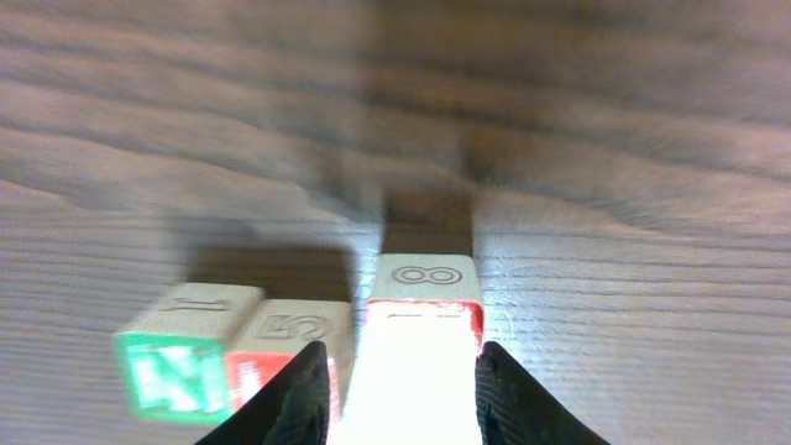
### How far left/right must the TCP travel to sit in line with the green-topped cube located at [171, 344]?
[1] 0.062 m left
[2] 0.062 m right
1

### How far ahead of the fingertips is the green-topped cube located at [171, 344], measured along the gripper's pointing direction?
0.013 m

